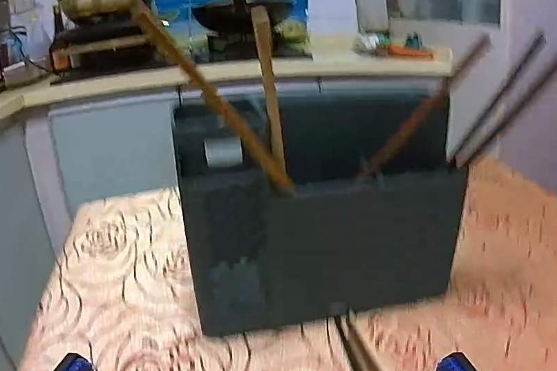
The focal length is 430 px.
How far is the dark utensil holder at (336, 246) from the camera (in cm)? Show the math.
True size: about 16.2 cm
Edge pixels: (311, 98), (342, 314)
Apparent size = sqrt((342 - 311)^2 + (314 - 98)^2) = 218 px
Depth = focal length * true size / apparent size = 430 * 16.2 / 218 = 32.0 cm
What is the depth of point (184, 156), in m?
0.246
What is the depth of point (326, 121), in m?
0.289
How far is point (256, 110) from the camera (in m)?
0.262
